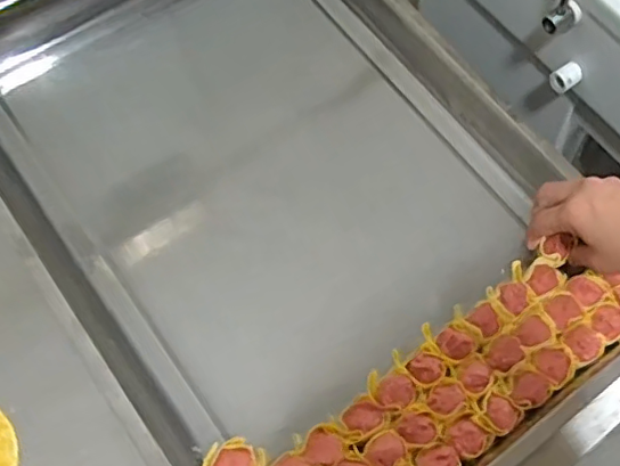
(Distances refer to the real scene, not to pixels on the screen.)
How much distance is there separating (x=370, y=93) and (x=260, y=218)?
0.521 ft

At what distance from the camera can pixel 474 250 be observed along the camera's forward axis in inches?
21.62

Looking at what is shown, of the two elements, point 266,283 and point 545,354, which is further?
point 266,283

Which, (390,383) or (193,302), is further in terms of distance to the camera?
(193,302)

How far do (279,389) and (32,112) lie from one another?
347 mm

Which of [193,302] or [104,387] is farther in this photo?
[193,302]

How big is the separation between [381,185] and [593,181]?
208 millimetres

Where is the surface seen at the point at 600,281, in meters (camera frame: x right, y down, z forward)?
(0.229, 0.038, 0.480)

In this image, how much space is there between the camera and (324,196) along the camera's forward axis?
606 millimetres

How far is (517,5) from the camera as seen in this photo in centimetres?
66.0

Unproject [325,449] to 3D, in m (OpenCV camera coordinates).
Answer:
(0.012, 0.154, 0.453)

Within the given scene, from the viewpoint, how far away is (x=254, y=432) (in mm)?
495

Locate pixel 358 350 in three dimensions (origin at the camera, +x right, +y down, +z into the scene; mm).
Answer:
(41, 98, 531)

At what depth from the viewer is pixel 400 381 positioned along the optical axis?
1.540 ft

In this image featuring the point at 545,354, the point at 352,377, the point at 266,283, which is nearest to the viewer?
the point at 545,354

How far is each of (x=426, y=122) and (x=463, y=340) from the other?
0.725 ft

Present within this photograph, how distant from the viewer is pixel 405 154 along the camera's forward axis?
0.598 metres

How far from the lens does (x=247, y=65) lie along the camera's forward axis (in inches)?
26.50

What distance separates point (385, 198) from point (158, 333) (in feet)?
0.739

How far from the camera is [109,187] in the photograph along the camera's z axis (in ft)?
2.006

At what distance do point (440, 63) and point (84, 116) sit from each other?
334 millimetres

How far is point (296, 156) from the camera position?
2.055 feet

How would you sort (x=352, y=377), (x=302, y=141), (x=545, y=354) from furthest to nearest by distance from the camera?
(x=302, y=141)
(x=352, y=377)
(x=545, y=354)
